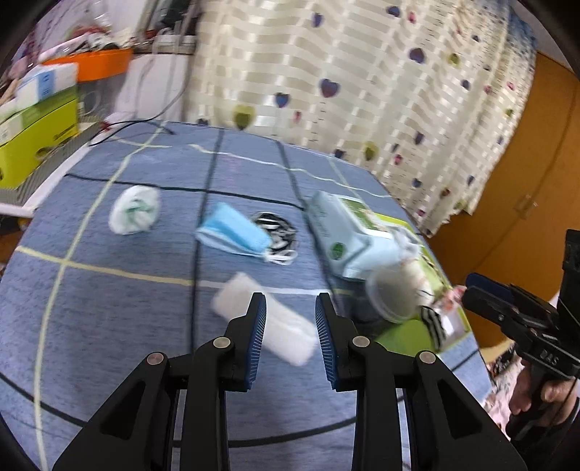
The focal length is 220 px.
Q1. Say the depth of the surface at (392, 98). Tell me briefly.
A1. Somewhere near 58.8 cm.

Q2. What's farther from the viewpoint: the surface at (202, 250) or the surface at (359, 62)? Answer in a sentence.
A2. The surface at (359, 62) is the farther one.

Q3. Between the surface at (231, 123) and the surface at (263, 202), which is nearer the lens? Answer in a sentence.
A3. It's the surface at (263, 202).

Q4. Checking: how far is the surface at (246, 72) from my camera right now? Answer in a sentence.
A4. It's 45.7 cm away.

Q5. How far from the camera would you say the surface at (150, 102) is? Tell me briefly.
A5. Roughly 49.5 cm.

